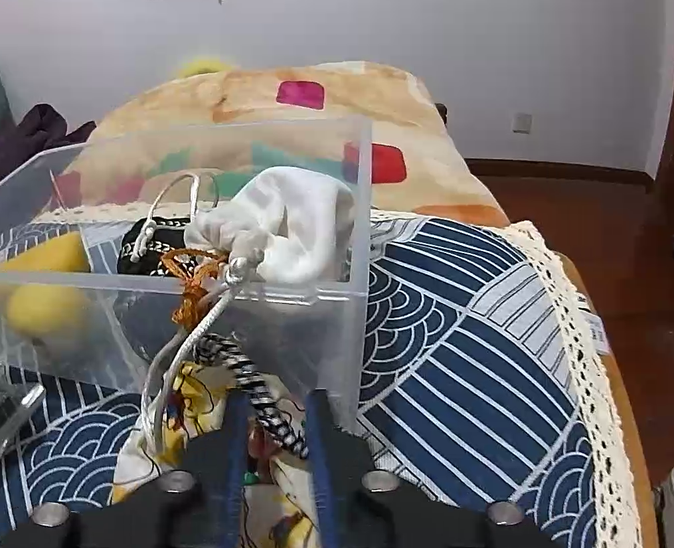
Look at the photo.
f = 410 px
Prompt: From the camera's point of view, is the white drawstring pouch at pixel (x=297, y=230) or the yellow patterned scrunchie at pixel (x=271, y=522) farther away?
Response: the white drawstring pouch

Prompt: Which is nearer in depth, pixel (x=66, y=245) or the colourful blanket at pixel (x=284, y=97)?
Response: pixel (x=66, y=245)

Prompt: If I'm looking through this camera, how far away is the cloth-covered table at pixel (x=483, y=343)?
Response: around 17.9 centimeters

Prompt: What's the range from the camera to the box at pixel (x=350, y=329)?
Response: around 11.7 centimeters

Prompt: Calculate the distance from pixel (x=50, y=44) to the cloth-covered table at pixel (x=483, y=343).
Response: around 179.1 centimeters

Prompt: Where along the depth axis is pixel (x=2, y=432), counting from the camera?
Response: around 12.9 centimeters

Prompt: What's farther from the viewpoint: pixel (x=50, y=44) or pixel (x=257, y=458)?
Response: pixel (x=50, y=44)

